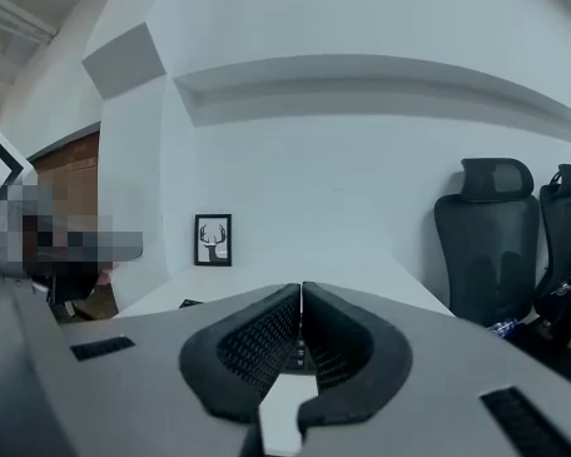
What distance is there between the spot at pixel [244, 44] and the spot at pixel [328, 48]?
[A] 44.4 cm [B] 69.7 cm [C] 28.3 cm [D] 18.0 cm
C
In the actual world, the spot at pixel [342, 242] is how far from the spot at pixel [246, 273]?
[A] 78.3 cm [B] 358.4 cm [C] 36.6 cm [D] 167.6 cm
C
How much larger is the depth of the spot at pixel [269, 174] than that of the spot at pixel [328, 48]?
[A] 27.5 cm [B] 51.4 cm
A
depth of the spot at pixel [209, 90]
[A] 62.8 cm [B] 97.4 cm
A
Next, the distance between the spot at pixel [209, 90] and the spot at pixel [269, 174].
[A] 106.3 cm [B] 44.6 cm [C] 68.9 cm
B
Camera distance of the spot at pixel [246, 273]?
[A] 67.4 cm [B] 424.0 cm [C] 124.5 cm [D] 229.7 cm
A
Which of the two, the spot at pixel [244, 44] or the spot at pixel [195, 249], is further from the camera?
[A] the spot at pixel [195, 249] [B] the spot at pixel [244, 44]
A
